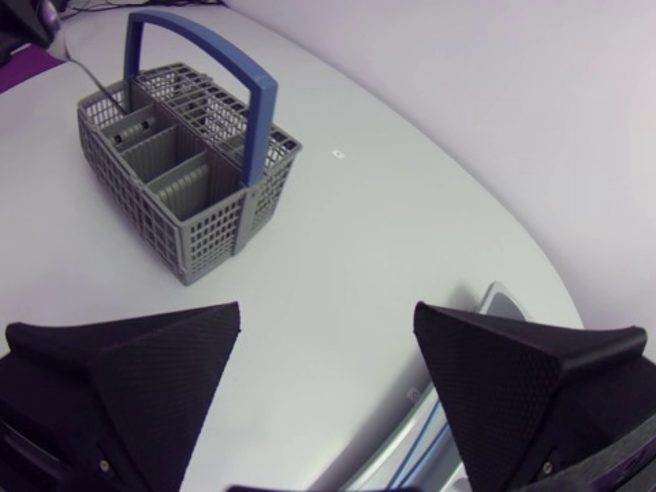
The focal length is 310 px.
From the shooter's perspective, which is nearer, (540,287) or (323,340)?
(323,340)

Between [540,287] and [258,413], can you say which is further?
[540,287]

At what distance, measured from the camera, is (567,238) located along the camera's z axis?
1.811ft

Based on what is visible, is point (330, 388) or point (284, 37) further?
point (284, 37)

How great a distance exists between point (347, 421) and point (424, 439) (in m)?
0.095

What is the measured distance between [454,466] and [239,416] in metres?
0.220

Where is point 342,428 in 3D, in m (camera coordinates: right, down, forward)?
(0.014, 0.184, 0.273)

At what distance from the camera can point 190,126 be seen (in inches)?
10.02

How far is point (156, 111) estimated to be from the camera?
272 millimetres

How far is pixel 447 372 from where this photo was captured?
0.263 ft

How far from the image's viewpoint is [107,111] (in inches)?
10.69

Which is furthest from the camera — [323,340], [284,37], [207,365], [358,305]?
[284,37]

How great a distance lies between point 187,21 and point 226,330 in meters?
0.238

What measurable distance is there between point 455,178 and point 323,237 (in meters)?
0.358

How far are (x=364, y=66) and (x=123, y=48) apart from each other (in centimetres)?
58.7

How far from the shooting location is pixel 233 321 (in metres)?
0.104

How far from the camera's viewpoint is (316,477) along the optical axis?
23.7cm

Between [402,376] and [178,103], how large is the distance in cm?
38.9

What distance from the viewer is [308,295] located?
344 mm

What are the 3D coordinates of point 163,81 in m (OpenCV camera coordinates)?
(-0.201, -0.197, 0.299)

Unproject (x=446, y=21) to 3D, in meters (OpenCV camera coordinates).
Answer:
(0.245, -0.461, 0.483)

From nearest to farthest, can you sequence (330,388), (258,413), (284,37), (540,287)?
(258,413) → (330,388) → (540,287) → (284,37)

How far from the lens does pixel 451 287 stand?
1.392ft
